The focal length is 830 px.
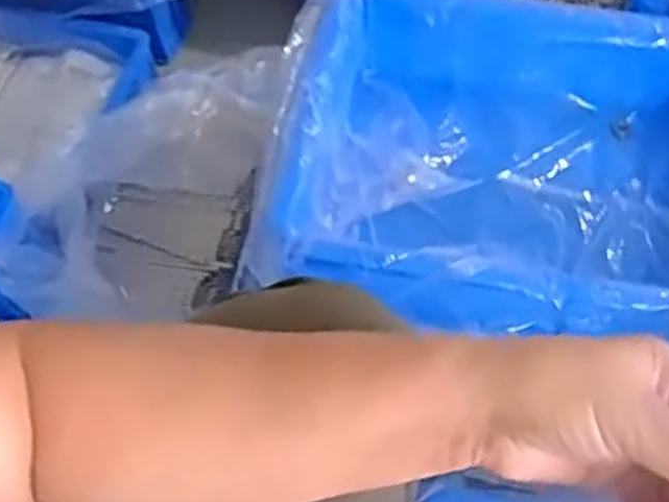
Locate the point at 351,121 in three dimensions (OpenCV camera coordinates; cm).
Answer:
(2.0, -13.1, 86.6)

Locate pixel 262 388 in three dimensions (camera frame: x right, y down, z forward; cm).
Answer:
(-2.9, 5.7, 34.3)

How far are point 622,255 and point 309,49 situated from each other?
0.348 m

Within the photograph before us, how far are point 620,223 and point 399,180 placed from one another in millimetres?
220

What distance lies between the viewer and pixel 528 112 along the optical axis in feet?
2.904

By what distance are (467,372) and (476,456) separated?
0.126ft

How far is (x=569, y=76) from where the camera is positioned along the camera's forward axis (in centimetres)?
84.6

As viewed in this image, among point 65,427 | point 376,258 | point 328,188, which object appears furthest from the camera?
point 328,188

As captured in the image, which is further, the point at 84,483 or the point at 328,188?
the point at 328,188

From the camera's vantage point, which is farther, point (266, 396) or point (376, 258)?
point (376, 258)

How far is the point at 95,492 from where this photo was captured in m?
0.344

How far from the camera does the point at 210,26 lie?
1349 mm

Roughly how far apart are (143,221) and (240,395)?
640 mm

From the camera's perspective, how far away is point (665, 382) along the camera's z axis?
1.074ft

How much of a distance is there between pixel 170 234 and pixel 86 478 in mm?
622

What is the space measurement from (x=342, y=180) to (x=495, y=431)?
1.741ft

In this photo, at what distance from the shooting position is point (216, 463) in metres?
0.342

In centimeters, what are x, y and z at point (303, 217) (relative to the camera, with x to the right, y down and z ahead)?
(-2.4, -2.6, 70.0)

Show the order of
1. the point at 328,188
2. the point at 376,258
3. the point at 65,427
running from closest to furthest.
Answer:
the point at 65,427
the point at 376,258
the point at 328,188

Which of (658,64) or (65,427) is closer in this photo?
(65,427)

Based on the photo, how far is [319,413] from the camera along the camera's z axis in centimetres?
33.9

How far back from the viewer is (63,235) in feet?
3.102

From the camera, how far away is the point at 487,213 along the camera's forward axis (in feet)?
2.642
